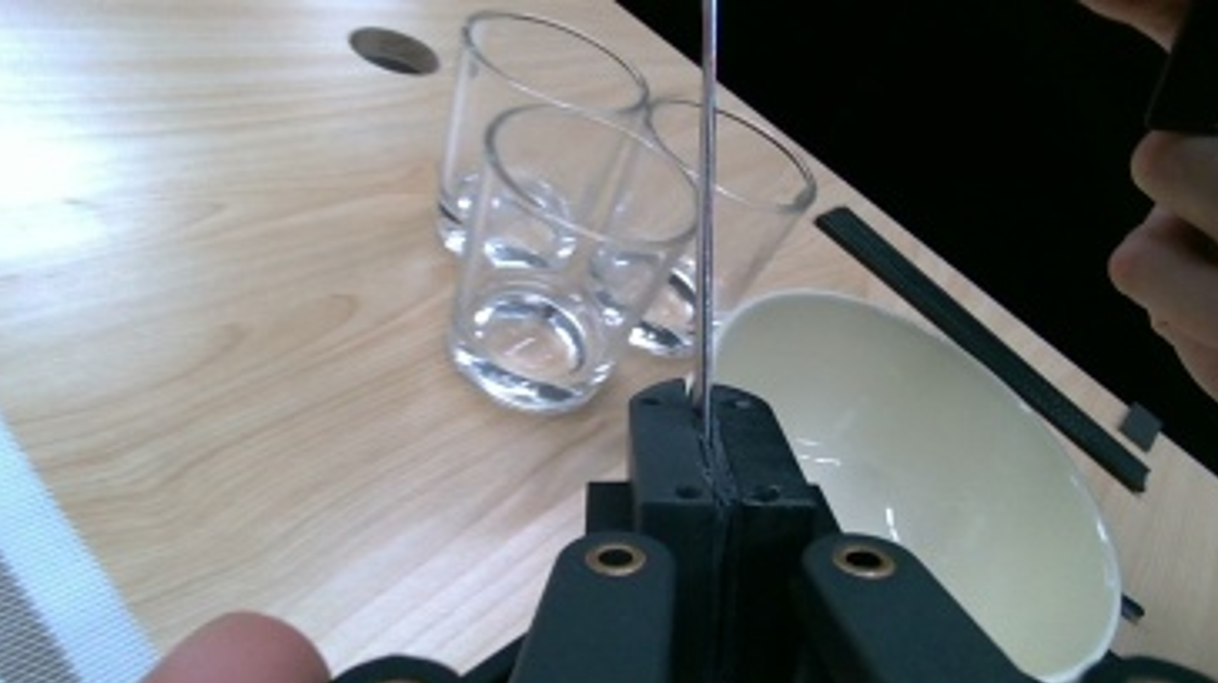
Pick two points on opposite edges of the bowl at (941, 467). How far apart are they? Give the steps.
Actual size ≈ 12.1 cm
Edge pixels: (741, 310), (1120, 613)
Apparent size = √((1120 - 741)² + (613 - 310)²) = 485 px
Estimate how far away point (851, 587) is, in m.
0.069
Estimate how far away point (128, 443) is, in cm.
20.3
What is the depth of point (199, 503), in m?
0.200
